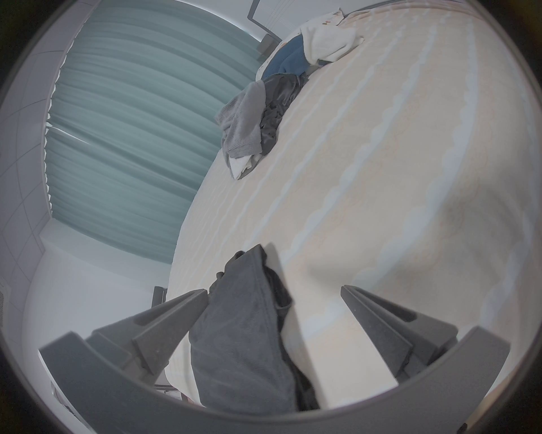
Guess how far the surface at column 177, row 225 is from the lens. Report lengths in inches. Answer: Depth: 72.7 inches.
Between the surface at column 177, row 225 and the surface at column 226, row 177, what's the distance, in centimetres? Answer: The distance is about 178.7 centimetres.
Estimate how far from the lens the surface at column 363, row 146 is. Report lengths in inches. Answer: The surface at column 363, row 146 sits about 5.0 inches away.
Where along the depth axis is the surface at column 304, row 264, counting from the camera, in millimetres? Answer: Depth: 140 millimetres.
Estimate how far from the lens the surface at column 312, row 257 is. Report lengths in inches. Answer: Looks like 5.3 inches.
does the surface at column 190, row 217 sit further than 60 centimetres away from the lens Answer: yes
